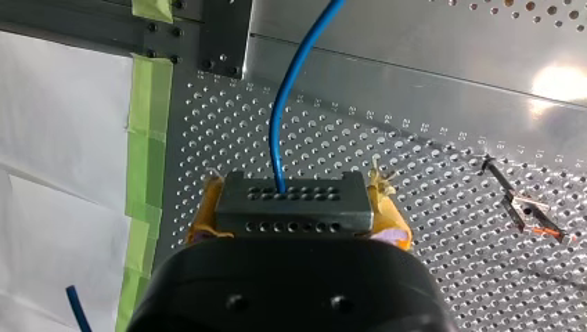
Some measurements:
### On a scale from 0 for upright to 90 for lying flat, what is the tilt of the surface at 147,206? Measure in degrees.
~83 deg

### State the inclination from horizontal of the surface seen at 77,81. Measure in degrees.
~1 deg

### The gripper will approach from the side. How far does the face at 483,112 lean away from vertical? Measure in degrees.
~90 deg

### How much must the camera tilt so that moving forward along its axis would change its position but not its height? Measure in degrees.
~68 deg

